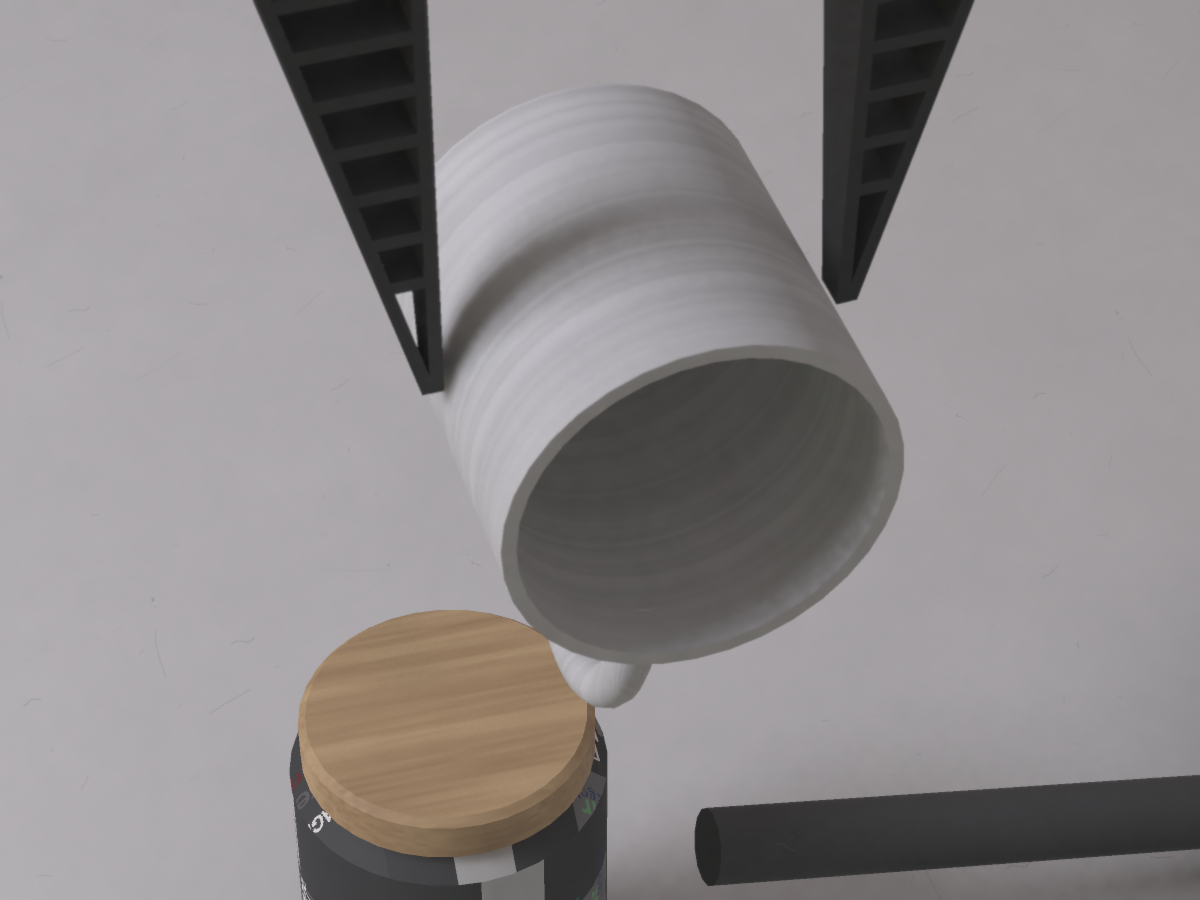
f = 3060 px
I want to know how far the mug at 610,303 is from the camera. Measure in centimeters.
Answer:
55.6
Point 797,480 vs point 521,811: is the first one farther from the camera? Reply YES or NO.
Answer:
NO.
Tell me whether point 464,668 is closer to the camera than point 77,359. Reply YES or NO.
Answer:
YES.
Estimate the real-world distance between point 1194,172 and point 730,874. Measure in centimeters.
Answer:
45.5
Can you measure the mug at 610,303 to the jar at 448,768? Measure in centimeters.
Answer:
24.8
